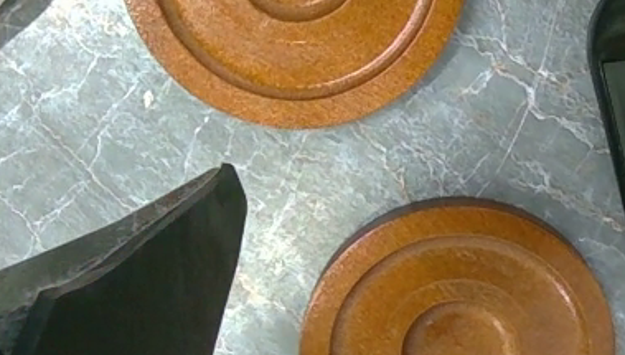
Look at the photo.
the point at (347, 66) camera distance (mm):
230
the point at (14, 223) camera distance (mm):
273
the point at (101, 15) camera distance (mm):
249
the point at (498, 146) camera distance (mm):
238
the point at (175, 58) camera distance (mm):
236
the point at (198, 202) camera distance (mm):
129
